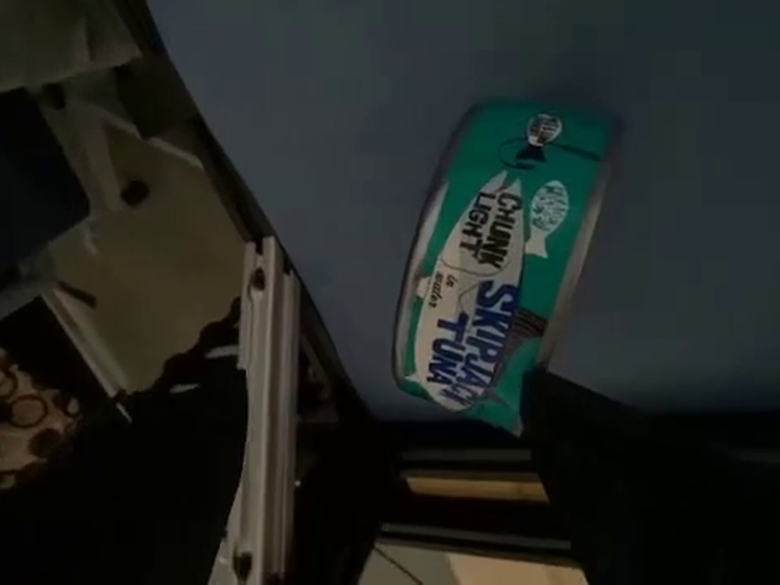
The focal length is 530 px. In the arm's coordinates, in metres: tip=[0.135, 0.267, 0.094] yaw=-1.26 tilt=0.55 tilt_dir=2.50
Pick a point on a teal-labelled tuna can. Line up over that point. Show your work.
Teal-labelled tuna can: pixel (492, 266)
Spot straight below the gripper: (501, 193)
Gap right in the image ~ 0.010 m
Gap up in the image ~ 0.012 m (measured in the arm's xy plane; from this camera angle, the point appears below the landing spot)
Image right, in the arm's axes = (cos(yaw), sin(yaw)) = (cos(-1.26), sin(-1.26)) = (0.306, -0.952)
Image up, in the arm's axes = (-sin(yaw), cos(yaw)) = (0.952, 0.306)
Move = gap right * image right + gap up * image up = 0.010 * (0.306, -0.952) + 0.012 * (0.952, 0.306) = (0.014, -0.006) m
Goal = tip + move = (0.135, 0.267) + (0.014, -0.006) = (0.149, 0.261) m
Length of the move = sqrt(0.014**2 + (-0.006)**2) = 0.015 m
Lined up before moving (within 0.02 m)? 0.015 < 0.02, so yes
